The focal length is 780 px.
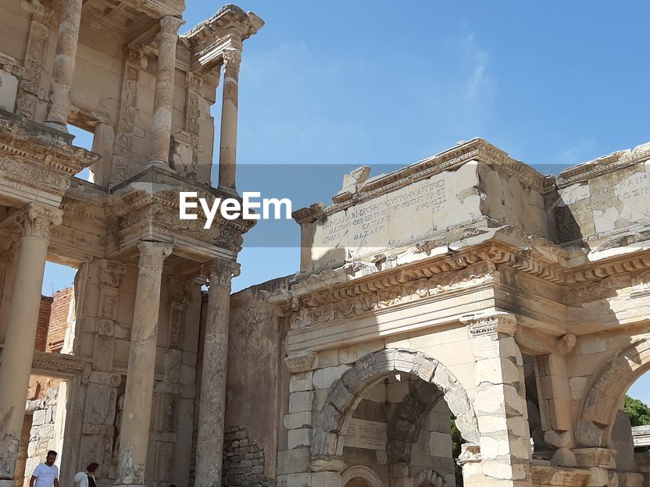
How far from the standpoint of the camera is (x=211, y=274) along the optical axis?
612 inches

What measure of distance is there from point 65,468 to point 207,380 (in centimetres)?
294

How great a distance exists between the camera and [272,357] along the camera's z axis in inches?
605

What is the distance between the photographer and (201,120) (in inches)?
722

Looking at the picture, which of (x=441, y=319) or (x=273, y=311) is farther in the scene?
(x=273, y=311)

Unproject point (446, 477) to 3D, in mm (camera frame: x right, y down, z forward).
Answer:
(2637, 5083, 17356)

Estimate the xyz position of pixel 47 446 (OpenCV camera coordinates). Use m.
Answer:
(-6.03, 4.39, 16.99)

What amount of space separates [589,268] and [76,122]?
10.7m

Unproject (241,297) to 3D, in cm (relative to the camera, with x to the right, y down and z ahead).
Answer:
(-174, 113, 1630)

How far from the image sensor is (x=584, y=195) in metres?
13.6

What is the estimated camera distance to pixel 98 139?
53.6 ft

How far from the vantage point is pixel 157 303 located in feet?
46.5

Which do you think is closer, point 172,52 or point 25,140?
point 25,140

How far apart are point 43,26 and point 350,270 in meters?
8.35

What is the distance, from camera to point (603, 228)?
513 inches

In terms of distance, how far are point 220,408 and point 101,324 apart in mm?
2878

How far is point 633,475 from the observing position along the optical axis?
1380 cm

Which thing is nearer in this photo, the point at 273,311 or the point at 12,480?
the point at 12,480

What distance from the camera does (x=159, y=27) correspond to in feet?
54.5

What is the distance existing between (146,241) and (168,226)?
539 mm

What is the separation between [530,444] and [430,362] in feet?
6.37
